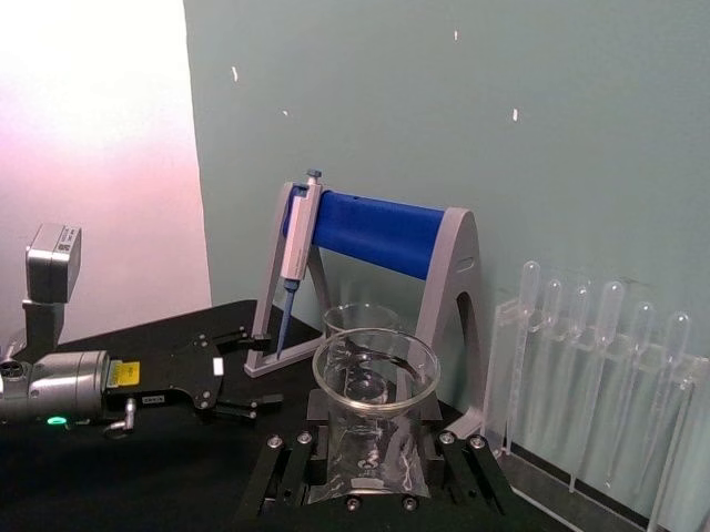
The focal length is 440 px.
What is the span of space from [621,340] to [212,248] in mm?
939

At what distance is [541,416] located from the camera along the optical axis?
464 millimetres

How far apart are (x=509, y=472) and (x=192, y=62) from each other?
1001mm

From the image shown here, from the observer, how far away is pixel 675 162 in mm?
337

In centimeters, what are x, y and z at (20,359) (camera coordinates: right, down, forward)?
(-24.8, 7.0, 32.3)

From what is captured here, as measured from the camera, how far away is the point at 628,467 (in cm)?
40.6

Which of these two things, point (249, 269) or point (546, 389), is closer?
point (546, 389)

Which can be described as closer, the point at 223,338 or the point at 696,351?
the point at 696,351

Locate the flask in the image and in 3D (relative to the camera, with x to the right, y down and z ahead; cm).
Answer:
[372, 382], at (0.7, 4.4, 16.4)

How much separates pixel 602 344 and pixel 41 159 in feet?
3.212

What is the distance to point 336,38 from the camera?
1.983 feet

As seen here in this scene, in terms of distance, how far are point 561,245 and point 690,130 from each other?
0.135m

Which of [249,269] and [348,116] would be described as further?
[249,269]

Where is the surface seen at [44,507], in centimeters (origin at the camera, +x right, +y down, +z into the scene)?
(-28.4, 22.3, 40.1)

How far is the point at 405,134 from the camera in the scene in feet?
1.781

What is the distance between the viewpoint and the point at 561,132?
0.399m

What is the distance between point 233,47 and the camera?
825mm

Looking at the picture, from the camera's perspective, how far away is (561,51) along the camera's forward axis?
0.385 metres
